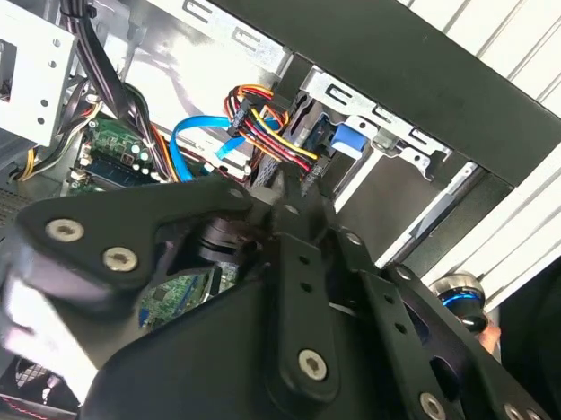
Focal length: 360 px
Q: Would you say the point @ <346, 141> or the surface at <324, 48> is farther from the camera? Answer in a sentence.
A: Seen from the camera, of the point @ <346, 141> and the surface at <324, 48> the further one is the point @ <346, 141>.
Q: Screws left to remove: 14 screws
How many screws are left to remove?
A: There are 14 screws left to remove.
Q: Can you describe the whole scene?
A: A black gripper with metal bolts fills the front of the view, above an open computer case. Inside the case are green circuit boards, bundles of coloured wires and metal brackets. Part of a hand and a round device with a blue glow can be seen at the right.
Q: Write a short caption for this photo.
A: A black robotic gripper reaches over the inside of an open computer case.
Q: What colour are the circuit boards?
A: The circuit boards are green.
